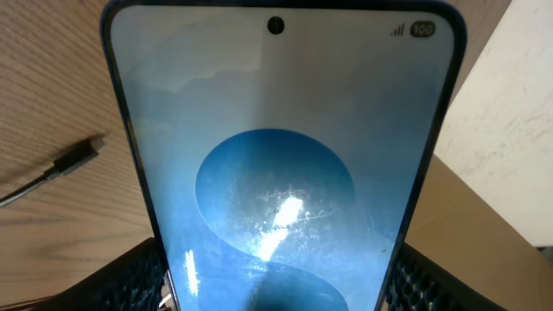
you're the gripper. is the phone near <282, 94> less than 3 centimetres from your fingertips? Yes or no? no
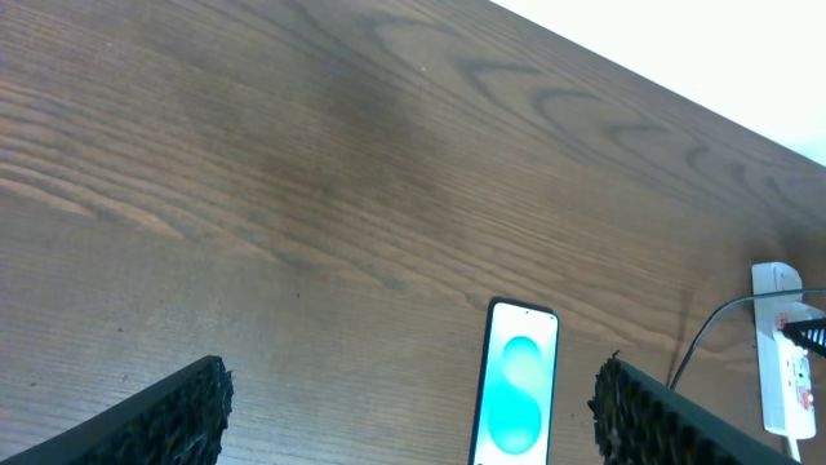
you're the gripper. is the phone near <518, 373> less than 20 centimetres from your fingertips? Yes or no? no
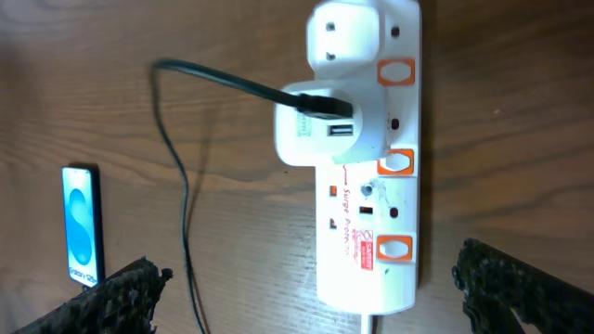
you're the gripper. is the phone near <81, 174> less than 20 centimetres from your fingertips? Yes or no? no
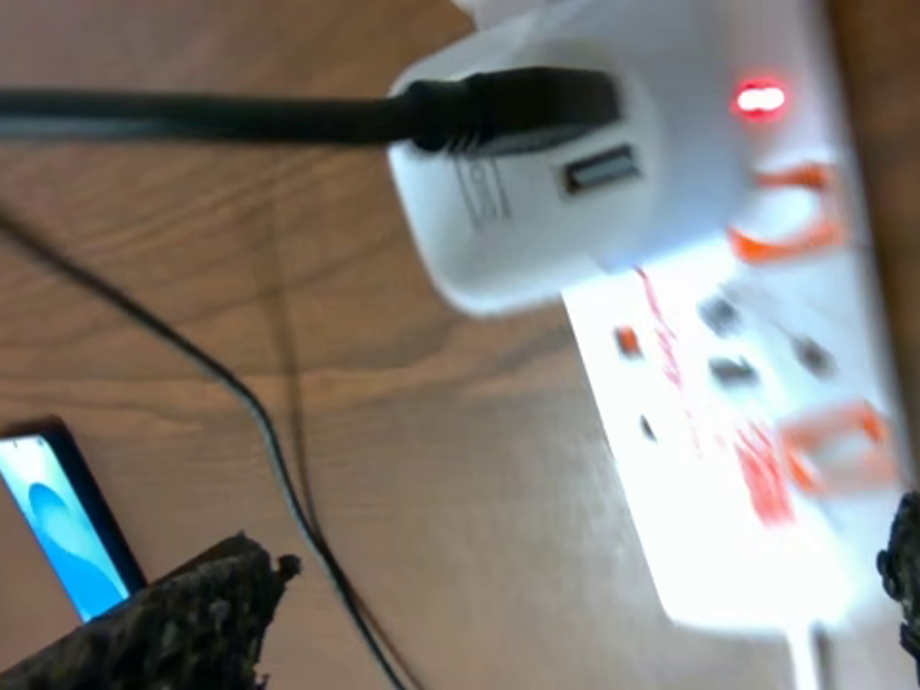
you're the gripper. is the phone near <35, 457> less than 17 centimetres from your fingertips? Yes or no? no
